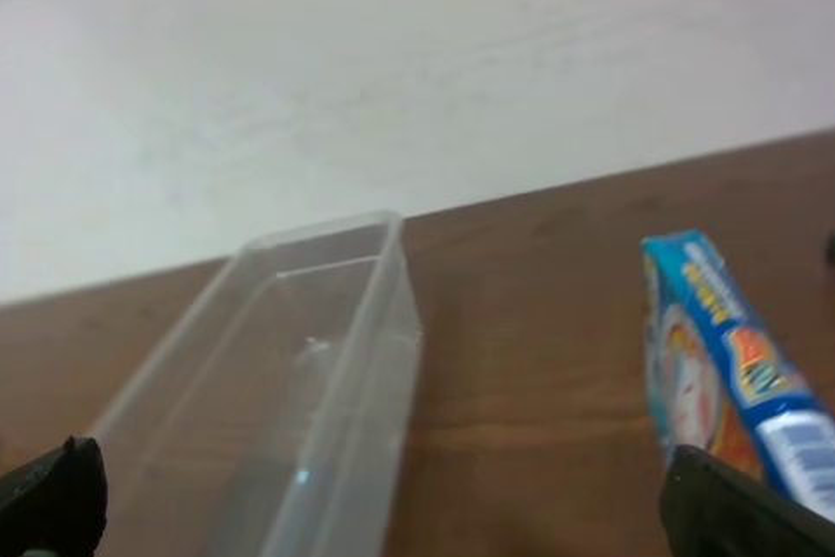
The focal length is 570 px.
> Answer true or false: in the wrist camera view, the gripper is to the right of the blue pack at (733,402).
false
> Is the blue pack at (733,402) closest to the right or left edge of the photo?
right
